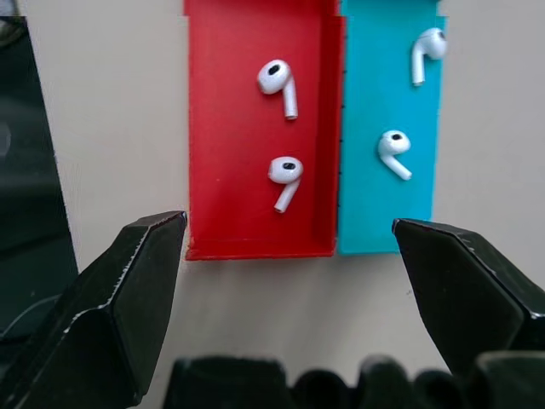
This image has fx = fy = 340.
[request] What's the depth to point column 444, row 141? Use a full sentence.
[reply] From the lens, point column 444, row 141 is about 19.6 centimetres away.
[request] Looking at this photo, what's the depth of point column 527, row 22? Use a full sentence.
[reply] From the viewpoint of this photo, point column 527, row 22 is 19.6 centimetres away.
[request] I'm trying to tell which is farther from the camera, point column 256, row 25 or point column 479, row 197. Use a full sentence.
[reply] Comparing point column 256, row 25 with point column 479, row 197, the object at greater depth is point column 479, row 197.
[request] What's the range from the camera to point column 224, row 289? Use a full sentence.
[reply] In camera coordinates, point column 224, row 289 has a depth of 18.8 centimetres.
